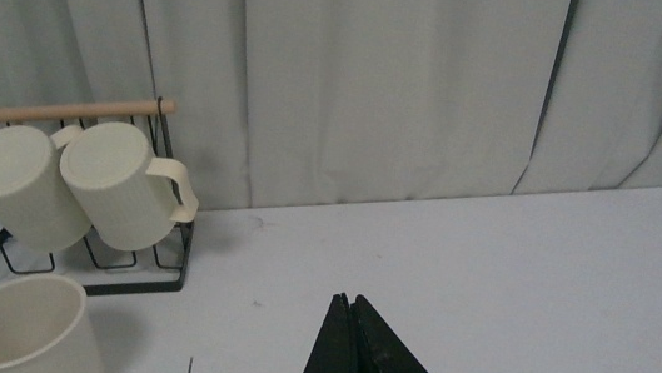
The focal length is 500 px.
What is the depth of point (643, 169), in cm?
64.2
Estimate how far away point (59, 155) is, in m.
0.428
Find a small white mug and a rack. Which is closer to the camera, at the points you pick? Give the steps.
Small white mug: pixel (8, 170), depth ≈ 40.6 cm
Rack: pixel (144, 112), depth ≈ 47.3 cm
Depths: 40.6 < 47.3
Closer: small white mug
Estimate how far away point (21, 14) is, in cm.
46.6
